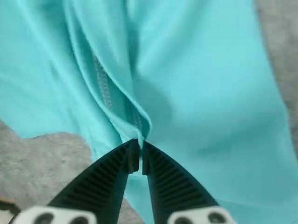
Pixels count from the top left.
Tell me how far into the scene the teal shirt near x=205, y=83 sits, measured from the camera.
[A] 249 millimeters
[B] 426 millimeters
[C] 145 millimeters
Answer: C
point x=86, y=133 or point x=44, y=50 nearer to camera
[A] point x=44, y=50
[B] point x=86, y=133
Answer: A
am i right that point x=169, y=7 is further from camera than point x=17, y=87
[A] Yes
[B] No
Answer: B
